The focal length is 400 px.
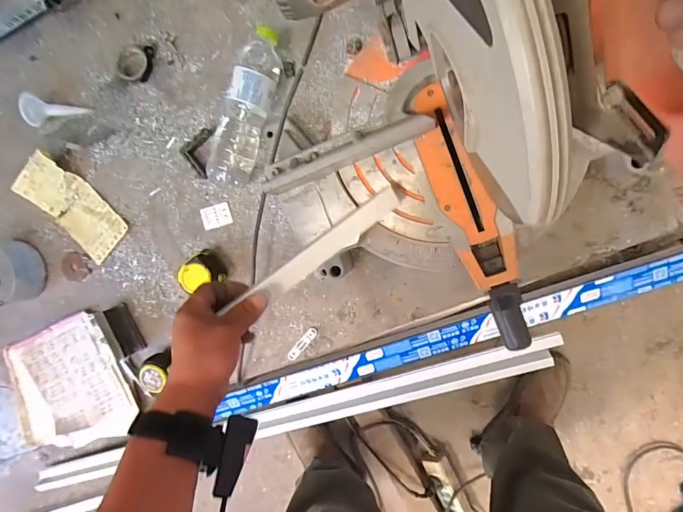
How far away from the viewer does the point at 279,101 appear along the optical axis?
2.057ft

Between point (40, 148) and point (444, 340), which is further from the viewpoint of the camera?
point (444, 340)

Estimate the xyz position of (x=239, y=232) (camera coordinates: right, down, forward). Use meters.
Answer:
(-0.167, -0.038, 0.646)

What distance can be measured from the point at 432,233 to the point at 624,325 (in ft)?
2.03

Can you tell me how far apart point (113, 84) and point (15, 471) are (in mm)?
1345

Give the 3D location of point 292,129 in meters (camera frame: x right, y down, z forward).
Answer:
(-0.076, -0.195, 0.610)

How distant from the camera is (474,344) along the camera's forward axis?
32.89 inches

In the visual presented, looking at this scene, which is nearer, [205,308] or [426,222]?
[205,308]

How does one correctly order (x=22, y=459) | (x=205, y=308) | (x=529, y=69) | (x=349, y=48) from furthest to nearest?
(x=22, y=459), (x=349, y=48), (x=205, y=308), (x=529, y=69)

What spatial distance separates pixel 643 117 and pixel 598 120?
0.03 m

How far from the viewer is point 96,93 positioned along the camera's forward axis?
2.308ft

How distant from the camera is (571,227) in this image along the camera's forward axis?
568 millimetres

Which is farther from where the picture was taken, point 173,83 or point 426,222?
point 173,83

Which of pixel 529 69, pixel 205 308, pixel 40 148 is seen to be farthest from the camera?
pixel 40 148

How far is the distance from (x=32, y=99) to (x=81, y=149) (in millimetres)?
120

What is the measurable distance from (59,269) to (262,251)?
1.285 ft

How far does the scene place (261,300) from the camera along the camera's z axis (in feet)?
1.34

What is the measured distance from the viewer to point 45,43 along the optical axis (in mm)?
741

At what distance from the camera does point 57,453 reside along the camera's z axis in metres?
1.17

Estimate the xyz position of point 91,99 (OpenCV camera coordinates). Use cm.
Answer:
(-44.5, -27.8, 70.6)

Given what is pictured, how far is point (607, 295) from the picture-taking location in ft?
2.61

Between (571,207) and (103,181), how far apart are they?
30.07 inches

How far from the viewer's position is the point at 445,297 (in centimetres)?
61.2
